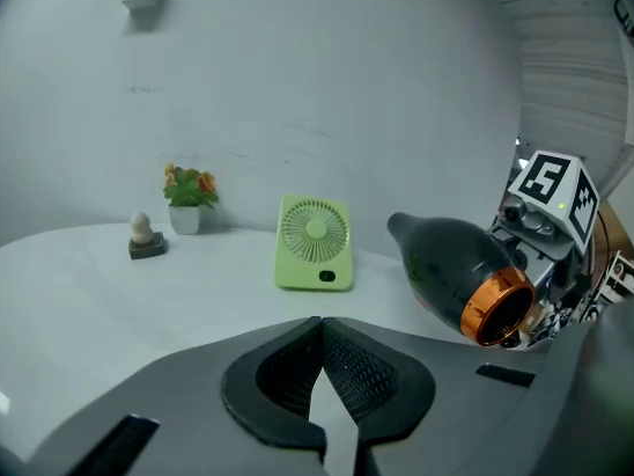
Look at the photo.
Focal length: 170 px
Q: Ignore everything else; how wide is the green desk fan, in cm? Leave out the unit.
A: 12.1
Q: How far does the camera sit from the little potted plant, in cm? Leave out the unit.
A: 28.6
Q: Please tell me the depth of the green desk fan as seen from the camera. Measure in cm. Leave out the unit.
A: 28.4
